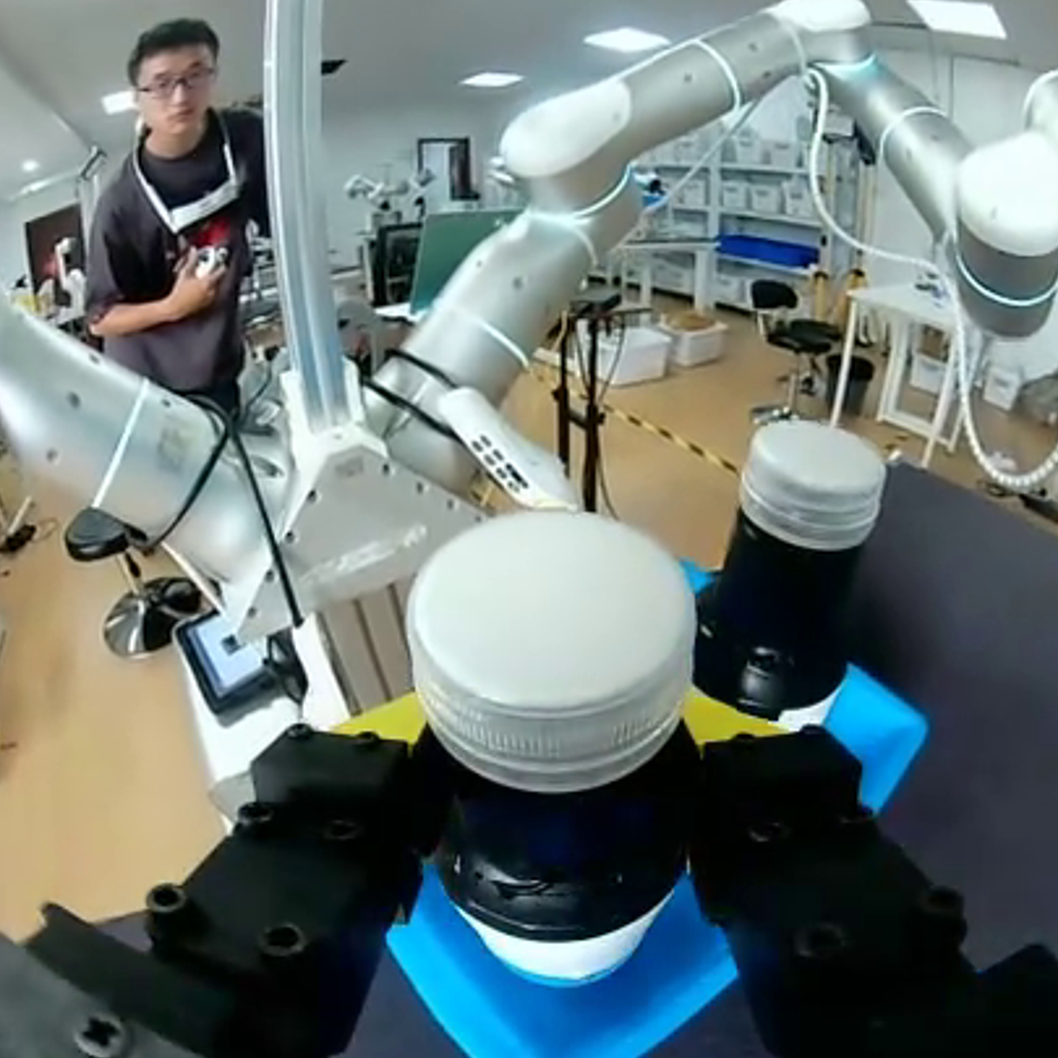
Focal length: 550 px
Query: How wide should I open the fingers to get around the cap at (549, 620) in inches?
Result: The width across the cap at (549, 620) works out to 1.5 inches.
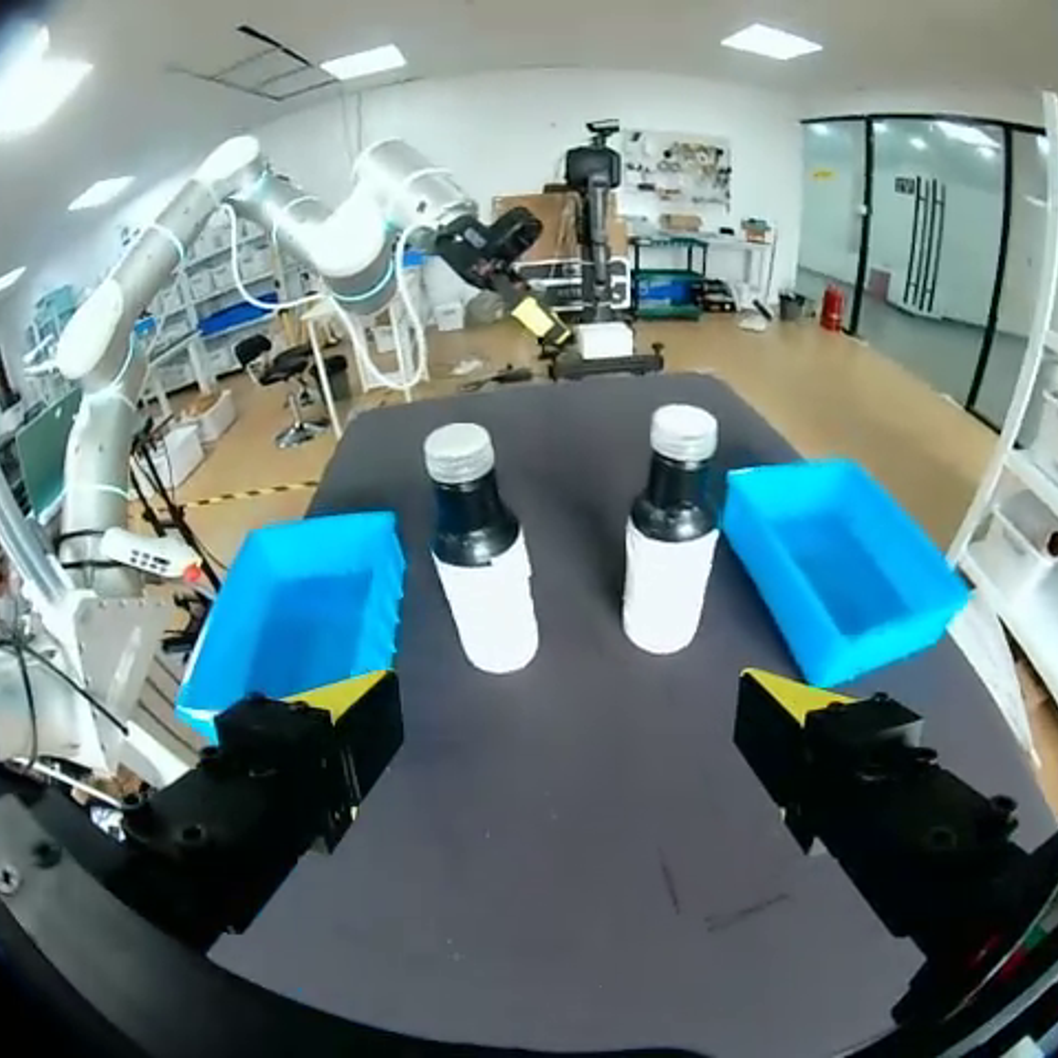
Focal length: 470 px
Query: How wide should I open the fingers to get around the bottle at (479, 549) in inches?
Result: The width across the bottle at (479, 549) works out to 2.3 inches.
